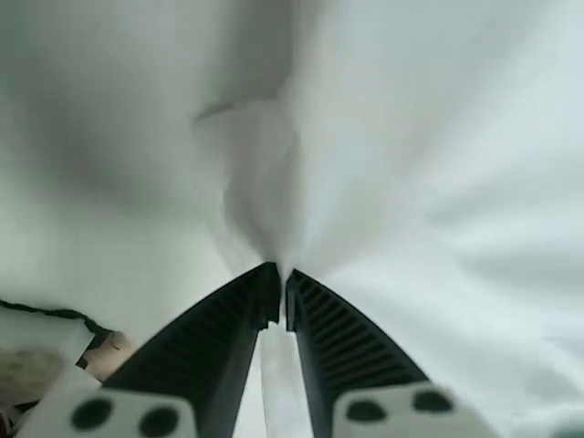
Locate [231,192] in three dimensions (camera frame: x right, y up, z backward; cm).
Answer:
(-2.1, 0.8, -12.8)

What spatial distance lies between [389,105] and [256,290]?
0.210 feet

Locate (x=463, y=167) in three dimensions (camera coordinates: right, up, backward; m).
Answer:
(0.048, 0.015, -0.123)

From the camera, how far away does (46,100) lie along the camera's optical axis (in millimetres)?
120

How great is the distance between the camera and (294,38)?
0.353ft

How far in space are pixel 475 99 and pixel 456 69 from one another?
0.40 inches

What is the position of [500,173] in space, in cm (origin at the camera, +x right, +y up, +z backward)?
(6.0, 1.4, -12.4)

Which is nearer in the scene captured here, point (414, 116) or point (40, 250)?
point (414, 116)

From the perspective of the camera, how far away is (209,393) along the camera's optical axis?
0.267 ft

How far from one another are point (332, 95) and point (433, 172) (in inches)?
1.50

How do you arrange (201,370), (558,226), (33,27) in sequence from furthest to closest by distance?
(558,226), (33,27), (201,370)

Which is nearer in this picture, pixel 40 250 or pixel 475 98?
pixel 475 98

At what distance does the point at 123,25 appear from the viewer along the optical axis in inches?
4.28

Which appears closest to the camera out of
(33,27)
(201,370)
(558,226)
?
(201,370)

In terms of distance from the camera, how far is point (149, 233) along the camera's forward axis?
0.14 metres

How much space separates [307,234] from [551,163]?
75 mm

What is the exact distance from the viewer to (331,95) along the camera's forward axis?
11.4 centimetres

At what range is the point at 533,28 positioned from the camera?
0.339 feet

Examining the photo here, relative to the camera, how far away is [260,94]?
0.12 meters

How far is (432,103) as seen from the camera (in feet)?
0.38

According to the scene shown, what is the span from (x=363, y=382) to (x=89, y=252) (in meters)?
0.11

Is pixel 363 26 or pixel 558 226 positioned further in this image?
pixel 558 226

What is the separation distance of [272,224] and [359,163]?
3.4 cm
